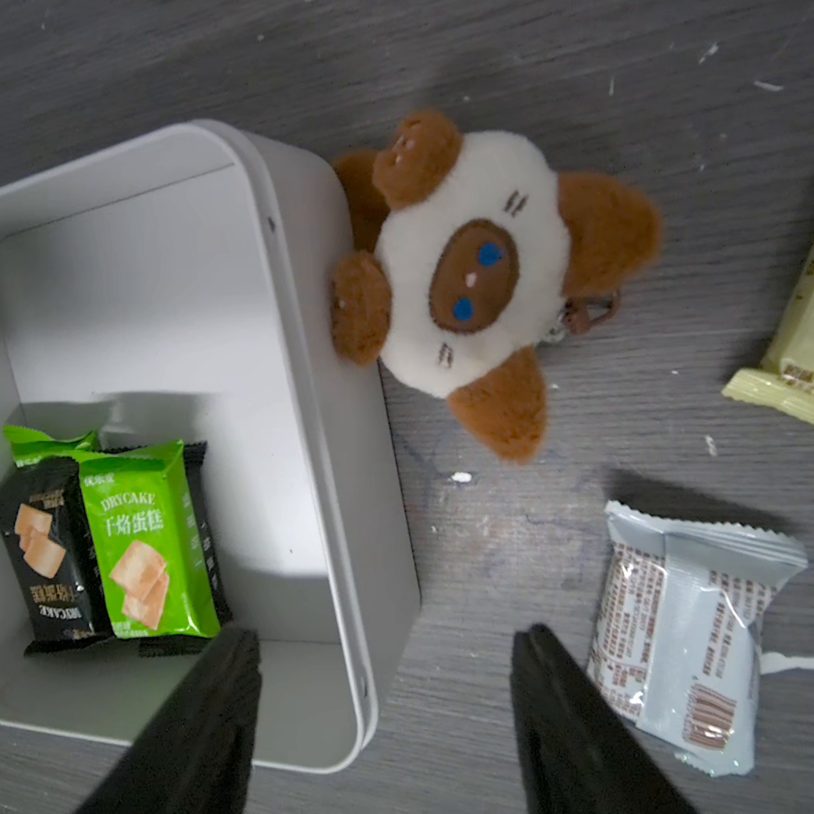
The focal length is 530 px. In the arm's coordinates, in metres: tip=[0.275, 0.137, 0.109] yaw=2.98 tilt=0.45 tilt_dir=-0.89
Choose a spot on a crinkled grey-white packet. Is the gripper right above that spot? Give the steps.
Crinkled grey-white packet: at (685, 632)
Going straight down, the gripper lands at: (500, 453)
Offset right in the image ≈ 0.061 m
Offset up in the image ≈ -0.043 m
Image right, in the arm's axes = (cos(yaw), sin(yaw)) = (cos(2.98), sin(2.98)) = (-0.987, 0.161)
Image up, in the arm's axes = (-sin(yaw), cos(yaw)) = (-0.161, -0.987)
Move = offset right · image right + offset up · image up = 0.061 · (-0.987, 0.161) + (-0.043) · (-0.161, -0.987) = (-0.053, 0.052) m
Goal = tip + move = (0.275, 0.137) + (-0.053, 0.052) = (0.222, 0.189) m
Distance to move = √((-0.053)² + 0.052²) = 0.074 m
Lined up (within 0.02 m)? 0.074 ≥ 0.02, so no
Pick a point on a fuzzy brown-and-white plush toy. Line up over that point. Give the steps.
Fuzzy brown-and-white plush toy: at (451, 259)
Going straight down, the gripper lands at: (500, 453)
Offset right in the image ≈ -0.009 m
Offset up in the image ≈ 0.063 m
Image right, in the arm's axes = (cos(yaw), sin(yaw)) = (cos(2.98), sin(2.98)) = (-0.987, 0.161)
Image up, in the arm's axes = (-sin(yaw), cos(yaw)) = (-0.161, -0.987)
Move = offset right · image right + offset up · image up = -0.009 · (-0.987, 0.161) + 0.063 · (-0.161, -0.987) = (-0.001, -0.064) m
Goal = tip + move = (0.275, 0.137) + (-0.001, -0.064) = (0.274, 0.073) m
Distance to move = √((-0.001)² + (-0.064)²) = 0.064 m
Lined up before the move (within 0.02 m)? 0.064 ≥ 0.02, so no
